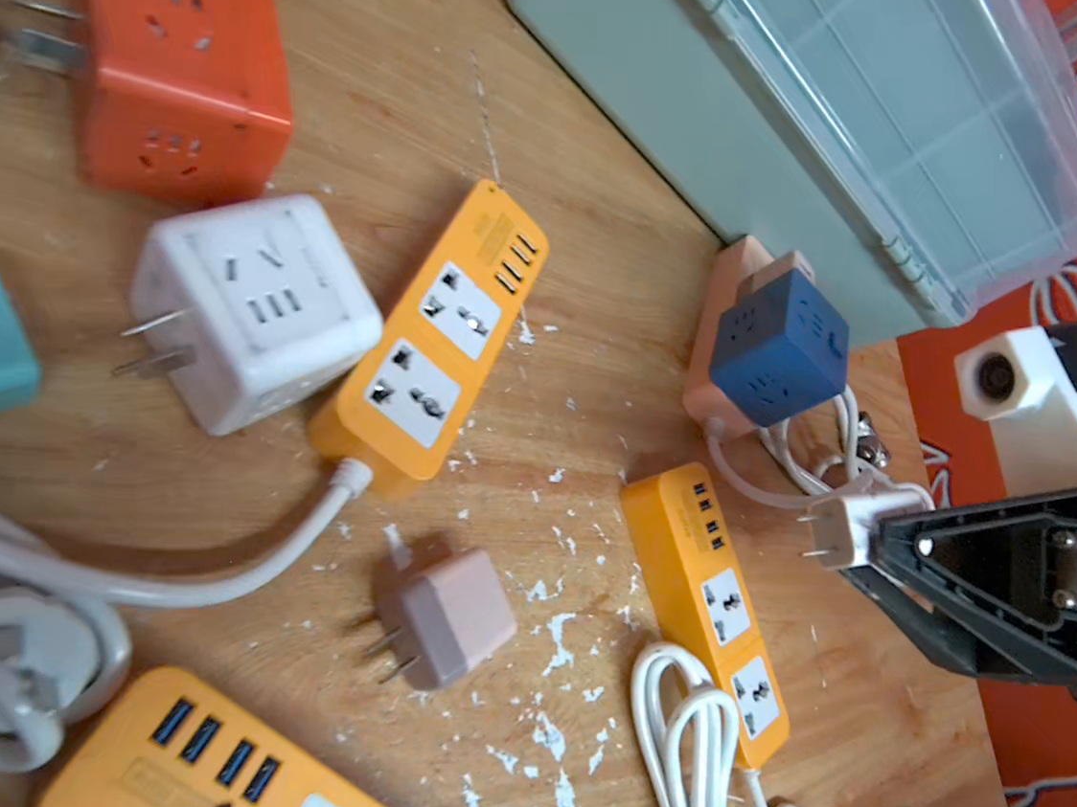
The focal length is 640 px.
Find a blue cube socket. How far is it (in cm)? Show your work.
Position in the image: (781, 341)
Edges: (739, 303), (820, 403)
Size in the image = sqrt((820 - 739)^2 + (403 - 303)^2) = 129 px
Real size: about 7.6 cm
Depth = focal length * real size / size in the image = 640 * 7.6 / 129 = 37.7 cm
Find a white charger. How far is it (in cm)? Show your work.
Position in the image: (251, 305)
Edges: (121, 371), (343, 248)
Size in the image = sqrt((343 - 121)^2 + (371 - 248)^2) = 254 px
Real size: about 8.2 cm
Depth = focal length * real size / size in the image = 640 * 8.2 / 254 = 20.7 cm
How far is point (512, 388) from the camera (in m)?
0.340
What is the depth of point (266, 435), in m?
0.253
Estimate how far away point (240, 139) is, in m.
0.226
